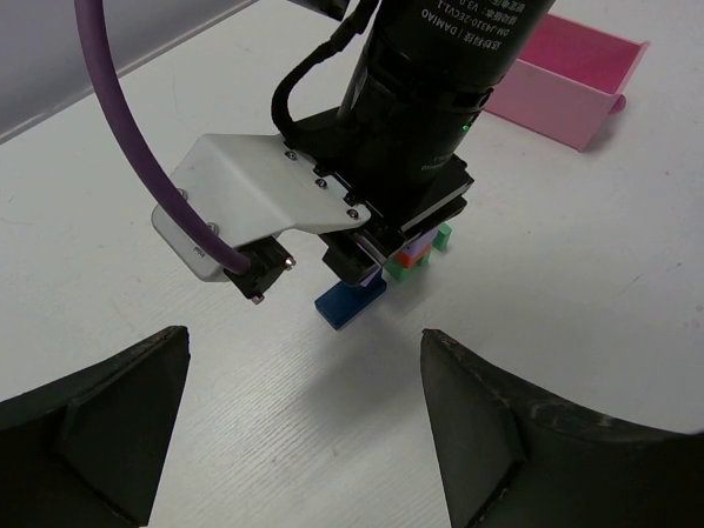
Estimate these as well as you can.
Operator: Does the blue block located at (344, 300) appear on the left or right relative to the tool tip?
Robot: Right
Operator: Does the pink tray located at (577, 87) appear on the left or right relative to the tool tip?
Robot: Right
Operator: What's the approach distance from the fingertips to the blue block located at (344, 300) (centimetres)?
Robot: 16.3 centimetres
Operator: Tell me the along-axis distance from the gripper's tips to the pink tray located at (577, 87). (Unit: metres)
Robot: 0.315 metres
